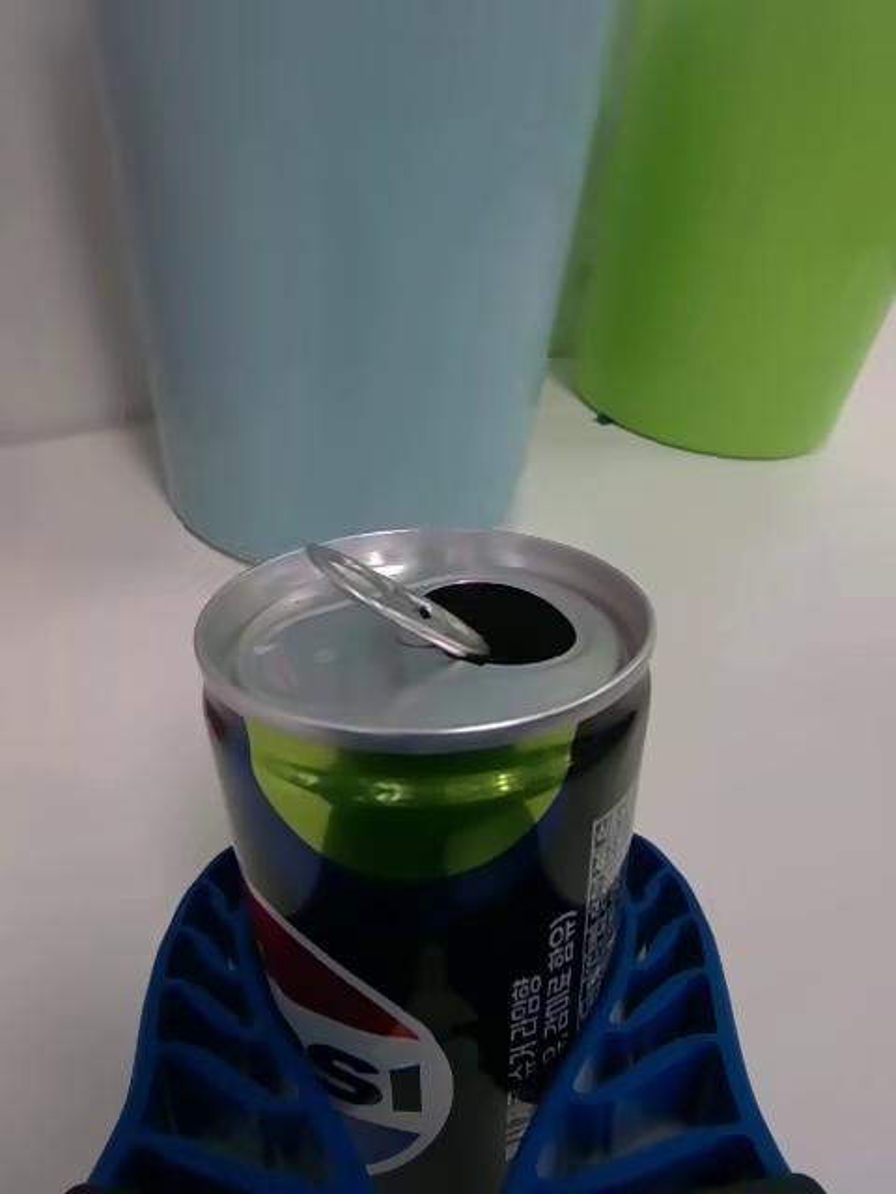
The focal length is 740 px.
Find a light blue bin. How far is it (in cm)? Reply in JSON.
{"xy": [336, 267], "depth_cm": 19.8}
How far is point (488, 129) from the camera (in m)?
0.185
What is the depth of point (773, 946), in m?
0.170
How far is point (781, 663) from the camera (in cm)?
25.3
